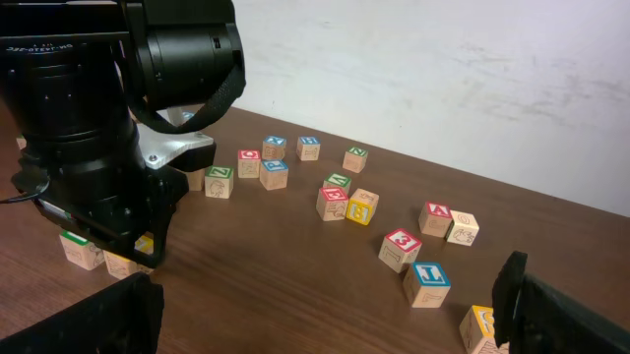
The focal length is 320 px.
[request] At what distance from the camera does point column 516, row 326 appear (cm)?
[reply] 8.3cm
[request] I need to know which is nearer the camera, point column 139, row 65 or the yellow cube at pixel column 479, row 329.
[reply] point column 139, row 65
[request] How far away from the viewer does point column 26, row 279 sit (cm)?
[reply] 27.4cm
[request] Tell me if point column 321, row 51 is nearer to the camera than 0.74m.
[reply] yes
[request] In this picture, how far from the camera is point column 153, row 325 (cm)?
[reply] 8.8cm
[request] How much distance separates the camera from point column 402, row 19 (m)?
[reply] 0.526m
